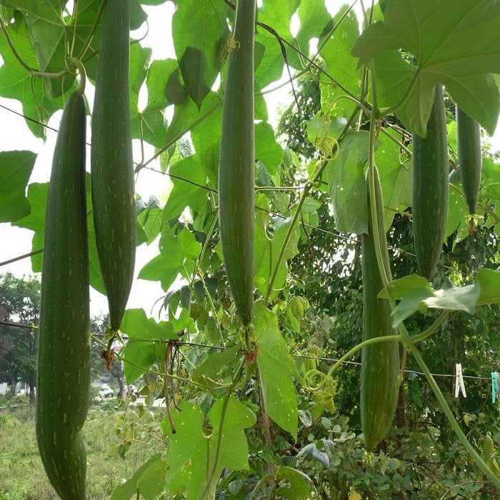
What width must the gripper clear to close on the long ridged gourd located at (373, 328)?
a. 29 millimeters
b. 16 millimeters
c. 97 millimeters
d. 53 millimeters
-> d. 53 millimeters
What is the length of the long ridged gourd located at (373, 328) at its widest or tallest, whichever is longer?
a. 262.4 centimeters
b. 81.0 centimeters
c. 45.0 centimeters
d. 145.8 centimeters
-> c. 45.0 centimeters
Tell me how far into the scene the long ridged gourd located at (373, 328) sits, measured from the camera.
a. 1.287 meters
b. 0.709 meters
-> a. 1.287 meters
